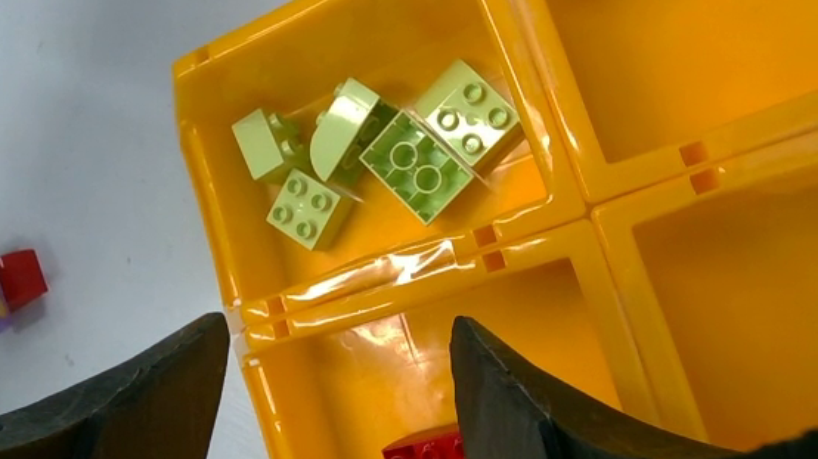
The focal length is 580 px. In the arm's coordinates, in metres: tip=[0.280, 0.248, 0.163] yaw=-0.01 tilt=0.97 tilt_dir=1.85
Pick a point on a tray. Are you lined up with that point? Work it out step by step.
Tray: at (656, 39)
Where the gripper would land if lowered straight down: (418, 313)
Offset right in the image ≈ 0.086 m
Offset up in the image ≈ 0.118 m
Image right, in the arm's axes = (cos(yaw), sin(yaw)) = (cos(-0.01), sin(-0.01)) = (1.000, -0.010)
Image up, in the arm's axes = (-sin(yaw), cos(yaw)) = (0.010, 1.000)
Move = offset right · image right + offset up · image up = 0.086 · (1.000, -0.010) + 0.118 · (0.010, 1.000) = (0.087, 0.117) m
Target = tip + move = (0.280, 0.248) + (0.087, 0.117) = (0.367, 0.365) m
Length of the move = √(0.087² + 0.117²) = 0.146 m
Lined up (within 0.02 m)? 0.146 ≥ 0.02, so no
